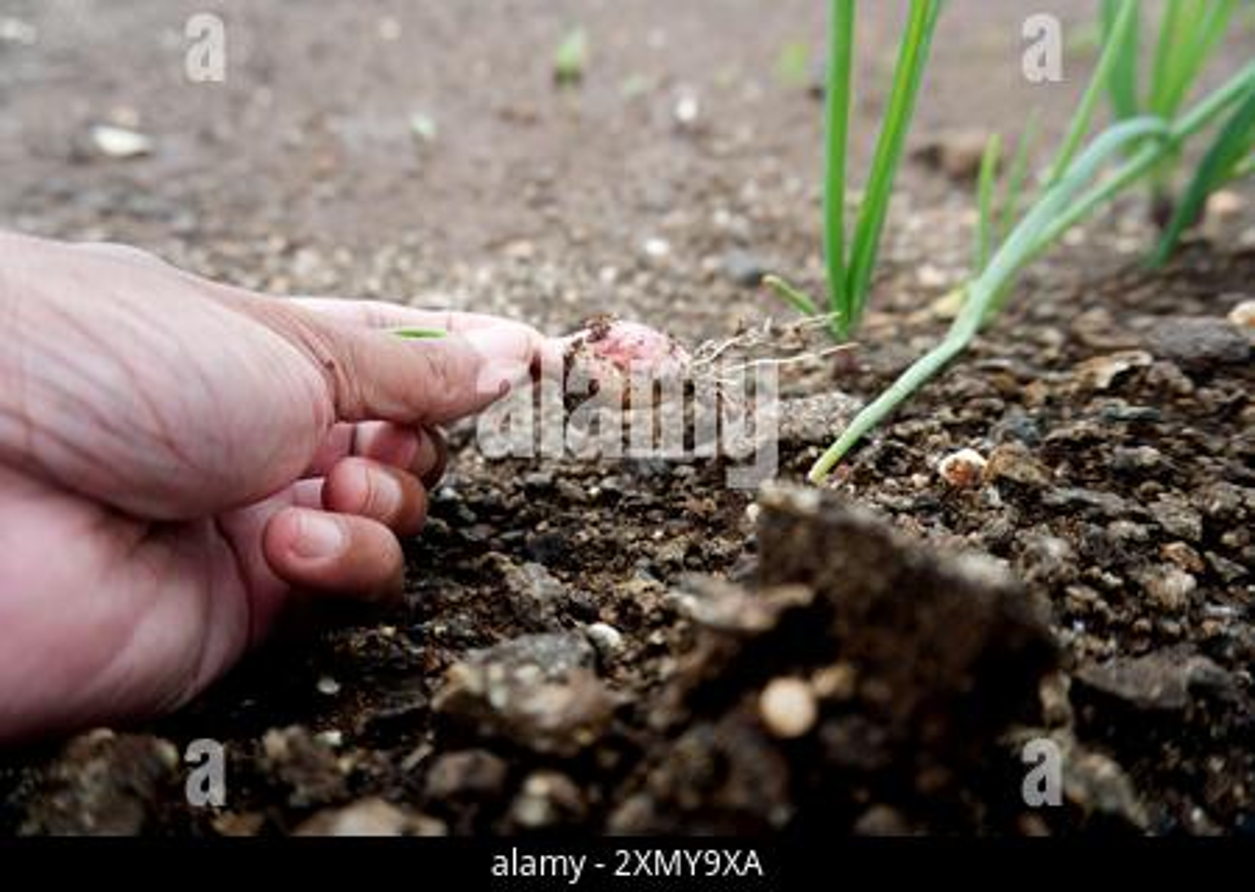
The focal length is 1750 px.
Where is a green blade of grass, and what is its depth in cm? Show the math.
Position in the image: (985, 202)
Edge pixels: (977, 274), (994, 135)
Size in the image = √((994 − 977)² + (274 − 135)²) = 140 px
True size ≈ 5.0 cm
Depth = focal length × true size / size in the image = 1750 × 5.0 / 140 = 62.5 cm
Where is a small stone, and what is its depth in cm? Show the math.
Position in the image: (531, 695)
Edge pixels: (439, 692), (614, 698)
Size in the image = √((614 − 439)² + (698 − 692)²) = 175 px
True size ≈ 4.4 cm
Depth = focal length × true size / size in the image = 1750 × 4.4 / 175 = 44.0 cm
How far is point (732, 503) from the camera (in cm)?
57.0
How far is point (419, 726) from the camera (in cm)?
48.0
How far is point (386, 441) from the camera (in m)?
0.546
